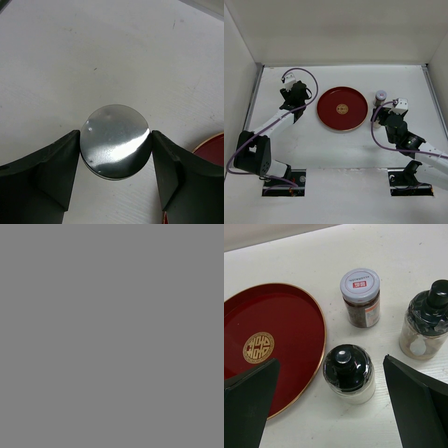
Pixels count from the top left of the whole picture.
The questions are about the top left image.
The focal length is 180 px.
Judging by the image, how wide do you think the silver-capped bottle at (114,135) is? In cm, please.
~5.3 centimetres
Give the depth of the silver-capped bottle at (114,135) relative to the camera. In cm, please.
~13.5 centimetres
